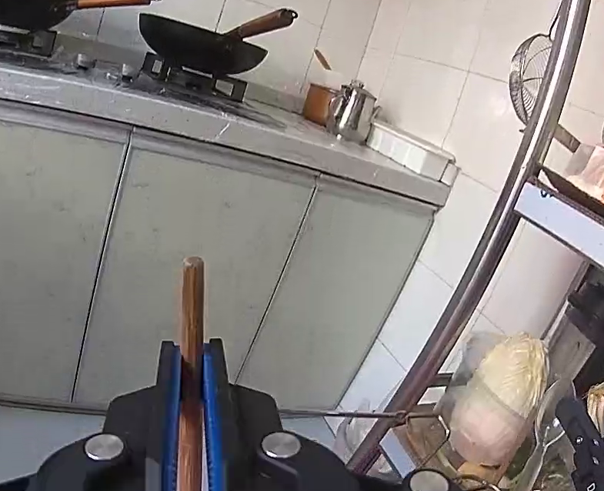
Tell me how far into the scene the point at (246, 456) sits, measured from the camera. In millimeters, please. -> That's 80 millimeters.
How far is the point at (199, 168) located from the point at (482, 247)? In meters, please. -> ~0.522 meters
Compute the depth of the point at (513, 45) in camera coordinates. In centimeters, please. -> Maybe 101.4 centimeters.
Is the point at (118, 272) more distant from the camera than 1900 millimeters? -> No.
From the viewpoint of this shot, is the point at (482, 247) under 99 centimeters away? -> Yes.
